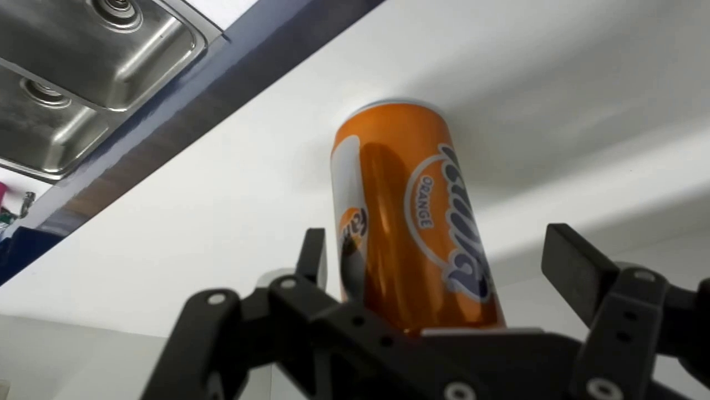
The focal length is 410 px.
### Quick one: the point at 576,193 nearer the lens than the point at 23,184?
yes

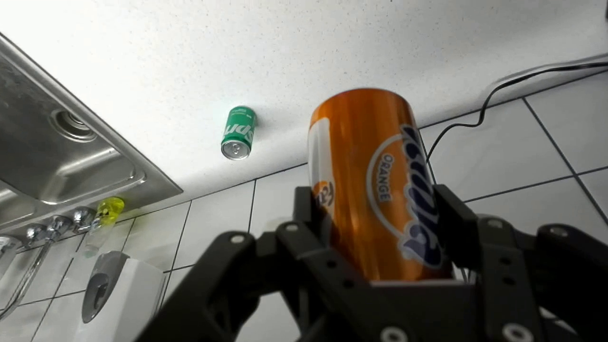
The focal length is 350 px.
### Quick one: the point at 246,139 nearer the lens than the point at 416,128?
no

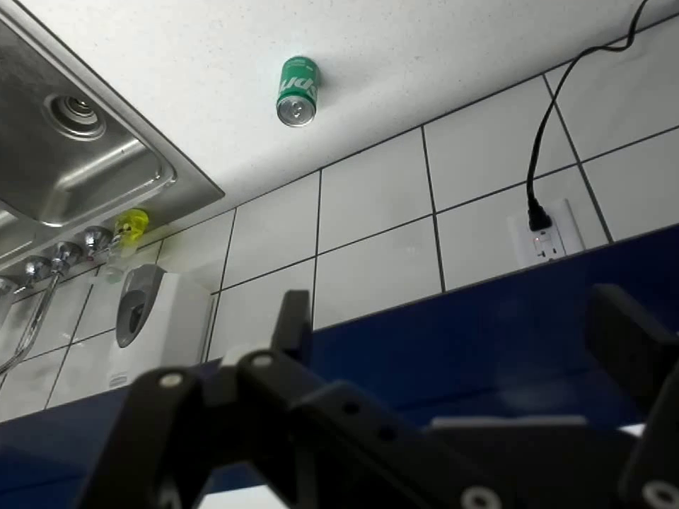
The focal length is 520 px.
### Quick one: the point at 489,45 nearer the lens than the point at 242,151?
yes

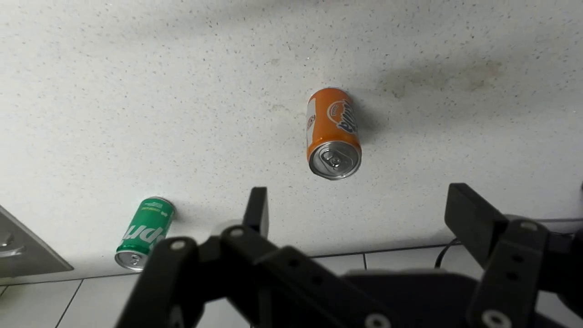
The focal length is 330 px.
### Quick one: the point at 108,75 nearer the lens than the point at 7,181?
yes

